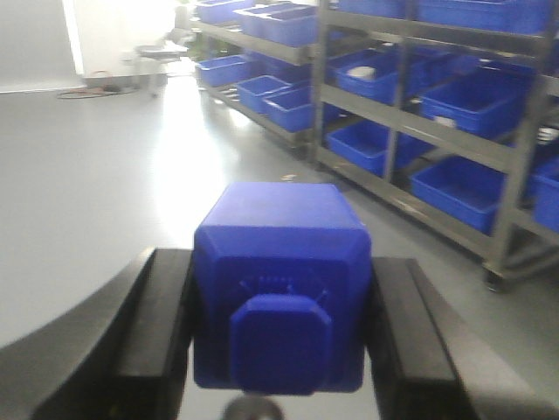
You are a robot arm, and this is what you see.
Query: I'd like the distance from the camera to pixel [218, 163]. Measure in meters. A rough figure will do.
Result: Its depth is about 2.79 m.
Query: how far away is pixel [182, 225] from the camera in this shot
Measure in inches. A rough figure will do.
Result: Close to 83 in.
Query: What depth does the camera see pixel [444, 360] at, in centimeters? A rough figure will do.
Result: I'd estimate 7 cm.
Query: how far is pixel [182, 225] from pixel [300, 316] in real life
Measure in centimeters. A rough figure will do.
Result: Estimated: 209 cm.
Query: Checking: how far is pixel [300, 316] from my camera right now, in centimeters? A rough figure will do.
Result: Roughly 8 cm.
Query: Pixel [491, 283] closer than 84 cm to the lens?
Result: nope
